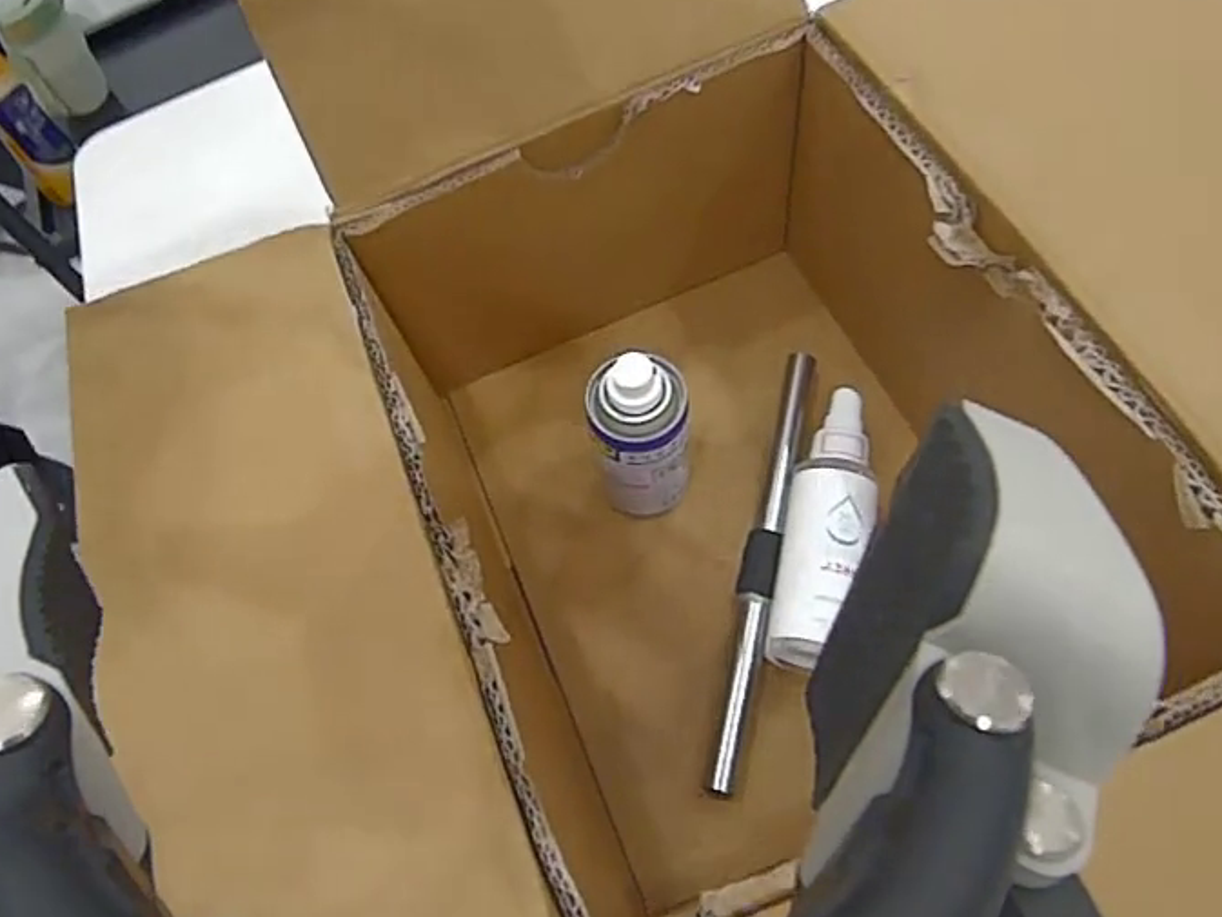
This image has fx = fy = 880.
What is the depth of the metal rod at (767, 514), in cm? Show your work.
Real span ≈ 21.6 cm
Edges: (718, 796), (796, 353)
Span in the image = sqrt((796 - 718)^2 + (796 - 353)^2) = 450 px
Depth = focal length * real span / span in the image = 880 * 21.6 / 450 = 42.2 cm
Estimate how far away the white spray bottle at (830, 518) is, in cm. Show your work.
Real span ≈ 13.6 cm
Edges: (805, 669), (852, 389)
Span in the image = sqrt((852 - 805)^2 + (669 - 389)^2) = 284 px
Depth = focal length * real span / span in the image = 880 * 13.6 / 284 = 42.1 cm
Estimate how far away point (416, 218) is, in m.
0.403
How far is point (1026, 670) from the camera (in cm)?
8.0
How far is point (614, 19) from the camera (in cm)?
38.7
